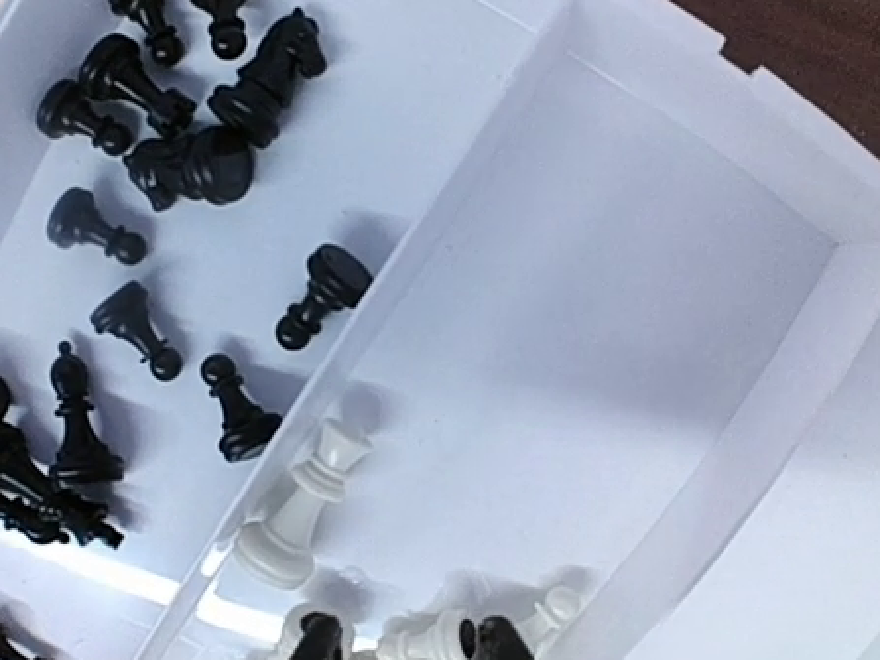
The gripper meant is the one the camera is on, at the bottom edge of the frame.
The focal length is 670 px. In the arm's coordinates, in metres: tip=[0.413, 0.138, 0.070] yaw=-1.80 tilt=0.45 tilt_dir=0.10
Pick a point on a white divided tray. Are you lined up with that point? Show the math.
White divided tray: at (672, 363)
Spot straight below the gripper: (447, 531)
Offset right in the image ≈ 0.050 m
Offset up in the image ≈ 0.037 m
Image right, in the arm's axes = (cos(yaw), sin(yaw)) = (cos(-1.80), sin(-1.80)) = (-0.227, -0.974)
Image up, in the arm's axes = (-sin(yaw), cos(yaw)) = (0.974, -0.227)
Move = offset right × image right + offset up × image up = 0.050 × (-0.227, -0.974) + 0.037 × (0.974, -0.227) = (0.025, -0.057) m
Goal = tip + move = (0.413, 0.138) + (0.025, -0.057) = (0.438, 0.081) m
Distance to move = √(0.025² + (-0.057)²) = 0.062 m
Lined up (within 0.02 m)? 0.062 ≥ 0.02, so no
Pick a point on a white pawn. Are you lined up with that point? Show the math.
White pawn: at (274, 546)
Spot straight below the gripper: (447, 531)
Offset right in the image ≈ -0.036 m
Offset up in the image ≈ 0.000 m
Image right, in the arm's axes = (cos(yaw), sin(yaw)) = (cos(-1.80), sin(-1.80)) = (-0.227, -0.974)
Image up, in the arm's axes = (-sin(yaw), cos(yaw)) = (0.974, -0.227)
Move = offset right × image right + offset up × image up = -0.036 × (-0.227, -0.974) + 0.000 × (0.974, -0.227) = (0.008, 0.035) m
Goal = tip + move = (0.413, 0.138) + (0.008, 0.035) = (0.421, 0.173) m
Distance to move = √(0.008² + 0.035²) = 0.036 m
Lined up (within 0.02 m)? 0.036 ≥ 0.02, so no
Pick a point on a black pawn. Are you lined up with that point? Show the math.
Black pawn: at (339, 280)
Spot straight below the gripper: (447, 531)
Offset right in the image ≈ -0.019 m
Offset up in the image ≈ 0.057 m
Image right, in the arm's axes = (cos(yaw), sin(yaw)) = (cos(-1.80), sin(-1.80)) = (-0.227, -0.974)
Image up, in the arm's axes = (-sin(yaw), cos(yaw)) = (0.974, -0.227)
Move = offset right × image right + offset up × image up = -0.019 × (-0.227, -0.974) + 0.057 × (0.974, -0.227) = (0.060, 0.006) m
Goal = tip + move = (0.413, 0.138) + (0.060, 0.006) = (0.473, 0.144) m
Distance to move = √(0.060² + 0.006²) = 0.060 m
Lined up (within 0.02 m)? 0.060 ≥ 0.02, so no
